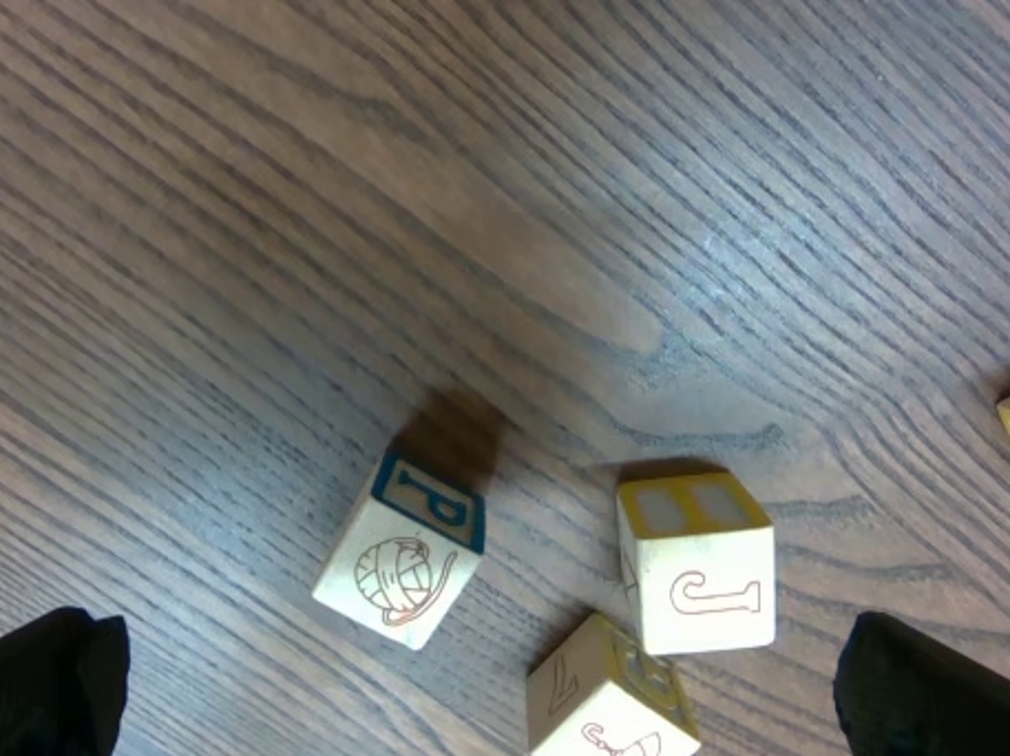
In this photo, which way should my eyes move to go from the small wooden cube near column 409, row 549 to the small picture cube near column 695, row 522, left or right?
right
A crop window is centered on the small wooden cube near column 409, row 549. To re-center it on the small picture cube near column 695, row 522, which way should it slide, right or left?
right
